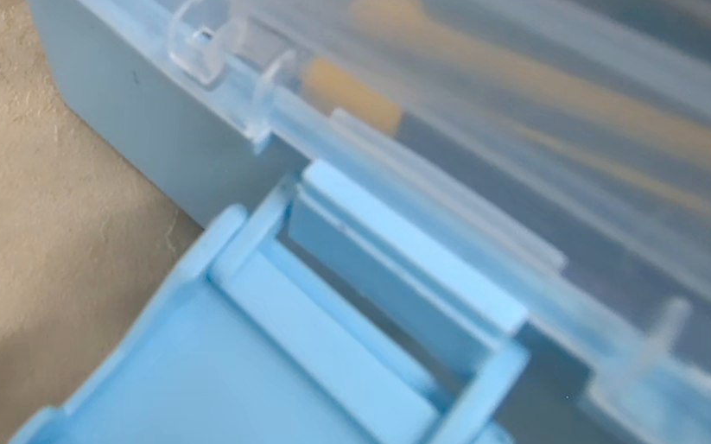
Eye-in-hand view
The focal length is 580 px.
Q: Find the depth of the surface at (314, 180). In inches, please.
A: roughly 3.3 inches
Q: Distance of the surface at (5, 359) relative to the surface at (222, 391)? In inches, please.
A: roughly 3.2 inches
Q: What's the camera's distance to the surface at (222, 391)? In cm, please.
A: roughly 8.3 centimetres
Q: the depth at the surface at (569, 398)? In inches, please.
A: roughly 3.5 inches
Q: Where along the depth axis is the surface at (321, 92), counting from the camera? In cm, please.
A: roughly 8.9 centimetres
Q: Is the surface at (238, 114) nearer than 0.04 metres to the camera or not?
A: no
